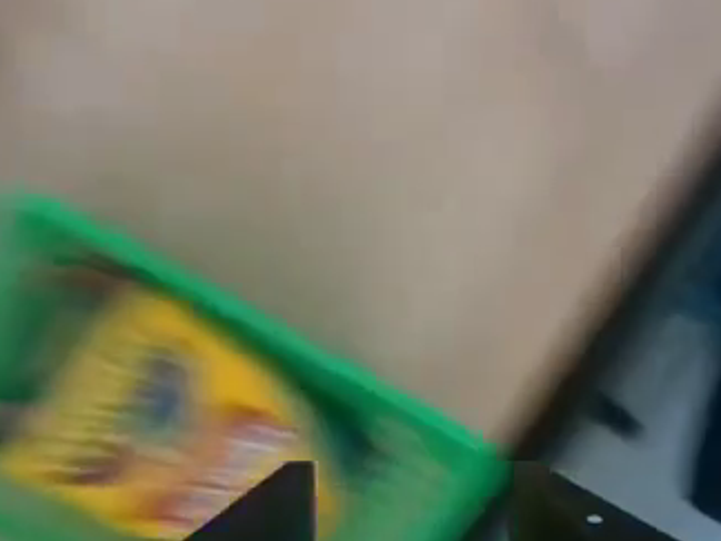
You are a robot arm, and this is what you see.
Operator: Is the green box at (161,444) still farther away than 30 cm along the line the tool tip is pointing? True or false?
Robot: False
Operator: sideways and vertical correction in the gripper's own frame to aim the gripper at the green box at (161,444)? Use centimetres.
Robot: Left by 7.1 cm, down by 5.0 cm
